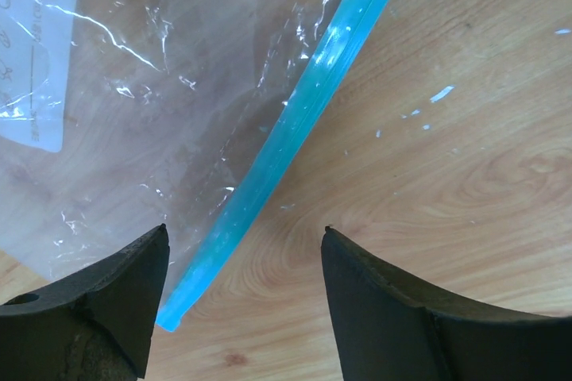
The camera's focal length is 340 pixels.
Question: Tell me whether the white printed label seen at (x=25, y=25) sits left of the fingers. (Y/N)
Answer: Y

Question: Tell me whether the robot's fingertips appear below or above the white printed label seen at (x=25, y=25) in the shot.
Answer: In the shot, the robot's fingertips are below the white printed label seen at (x=25, y=25).

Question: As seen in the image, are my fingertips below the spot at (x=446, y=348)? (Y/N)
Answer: N.

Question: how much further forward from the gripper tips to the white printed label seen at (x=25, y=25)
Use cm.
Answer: Looks like 7.1 cm.

